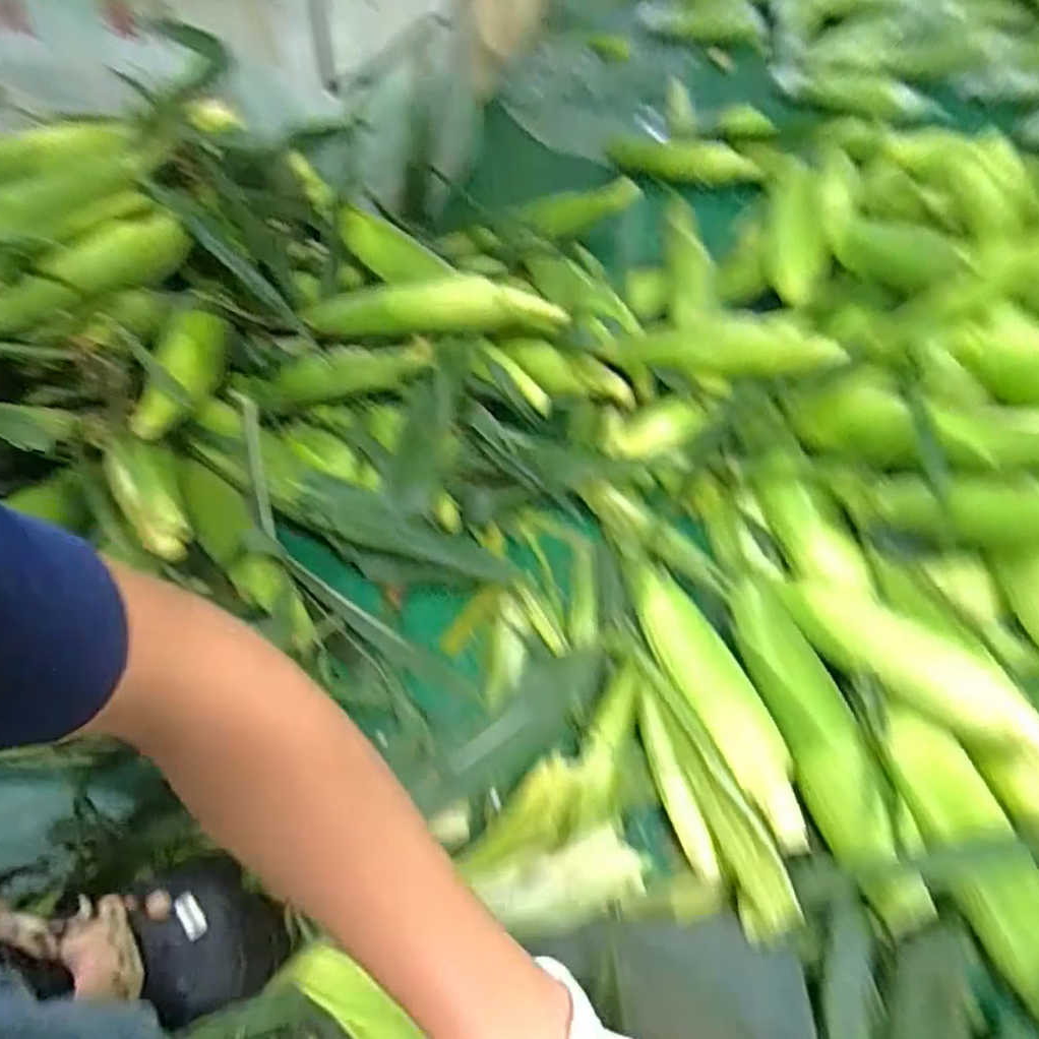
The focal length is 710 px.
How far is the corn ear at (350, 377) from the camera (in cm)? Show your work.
Endpoints: (252, 393), (432, 354)
Physical size: about 18.6 cm
Size in the image = sqrt((432 - 252)^2 + (393 - 354)^2) = 184 px
Distance from the camera = focal length * physical size / size in the image = 710 * 18.6 / 184 = 71.8 cm
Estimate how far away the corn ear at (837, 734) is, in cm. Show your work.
Endpoints: (751, 578), (905, 933)
Physical size: about 26.8 cm
Size in the image = sqrt((905 - 751)^2 + (933 - 578)^2) = 387 px
Distance from the camera = focal length * physical size / size in the image = 710 * 26.8 / 387 = 49.2 cm
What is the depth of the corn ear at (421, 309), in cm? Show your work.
Endpoints: (304, 316), (562, 308)
Physical size: about 26.1 cm
Size in the image = sqrt((562 - 304)^2 + (316 - 308)^2) = 258 px
Distance from the camera = focal length * physical size / size in the image = 710 * 26.1 / 258 = 71.8 cm
